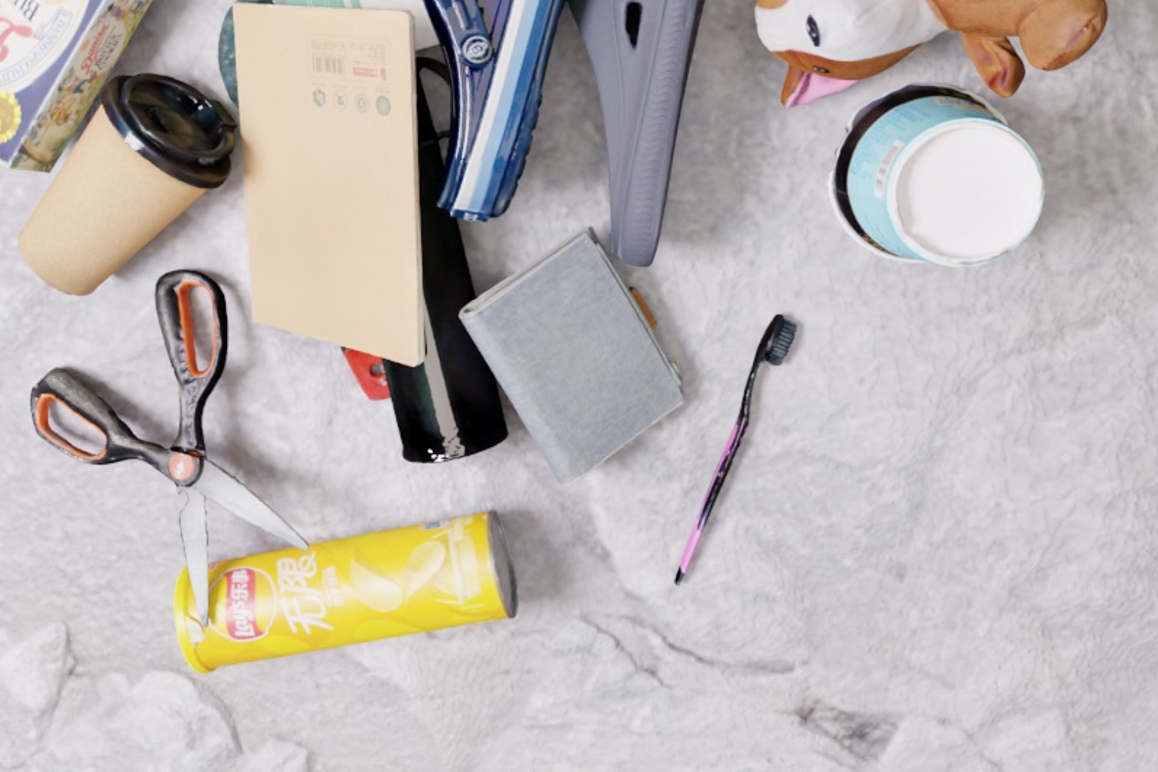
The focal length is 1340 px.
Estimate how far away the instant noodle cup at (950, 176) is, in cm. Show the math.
Edges: (831, 180), (1044, 180)
True size across the view ≈ 11.9 cm
Apparent size = 1044 - 831 = 213 px
Distance from the camera = focal length × true size / apparent size = 1340 × 11.9 / 213 = 74.9 cm
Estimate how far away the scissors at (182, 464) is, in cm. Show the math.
Edges: (31, 393), (210, 606)
True size across the view ≈ 17.9 cm
Apparent size = √((210 - 31)² + (606 - 393)²) = 278 px
Distance from the camera = focal length × true size / apparent size = 1340 × 17.9 / 278 = 86.3 cm
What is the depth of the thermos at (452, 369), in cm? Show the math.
Edges: (416, 62), (483, 452)
True size across the view ≈ 24.5 cm
Apparent size = √((483 - 416)² + (452 - 62)²) = 396 px
Distance from the camera = focal length × true size / apparent size = 1340 × 24.5 / 396 = 82.9 cm
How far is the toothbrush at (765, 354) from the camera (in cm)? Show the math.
Edges: (792, 319), (674, 576)
True size across the view ≈ 17.8 cm
Apparent size = √((792 - 674)² + (576 - 319)²) = 283 px
Distance from the camera = focal length × true size / apparent size = 1340 × 17.8 / 283 = 84.3 cm
